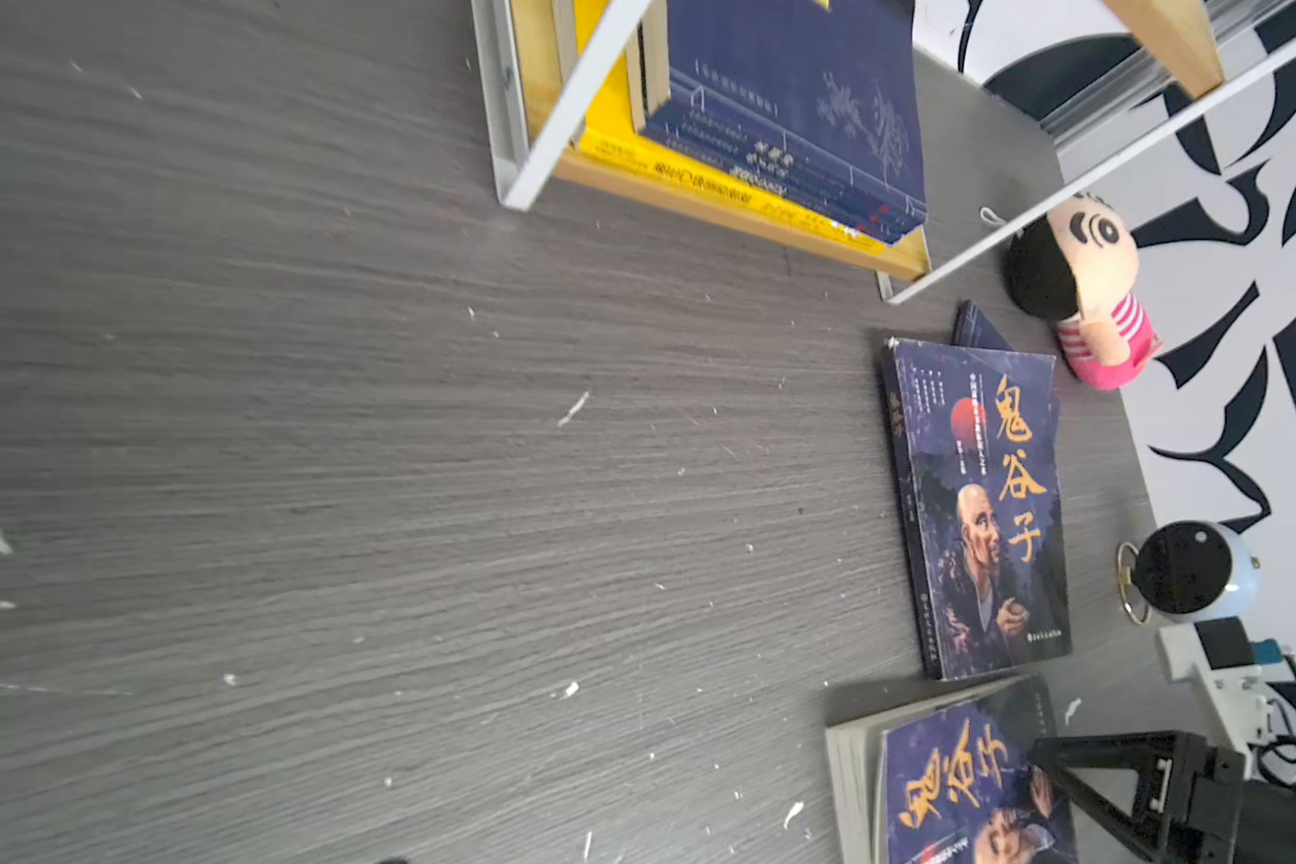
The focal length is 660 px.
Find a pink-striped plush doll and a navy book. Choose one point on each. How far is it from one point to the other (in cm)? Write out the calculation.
Pink-striped plush doll: pixel (1075, 250), depth ~ 55.4 cm
Navy book: pixel (773, 70), depth ~ 31.4 cm
Difference across the image ~ 27.4 cm
Depth difference = 55.4 - 31.4 = 24.0 cm
Distance = sqrt(difference across the image**2 + depth difference**2) = sqrt(27.4**2 + 24.0**2) = 36.4 cm
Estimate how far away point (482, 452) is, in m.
0.27
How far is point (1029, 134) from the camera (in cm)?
73.0
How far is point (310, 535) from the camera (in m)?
0.23
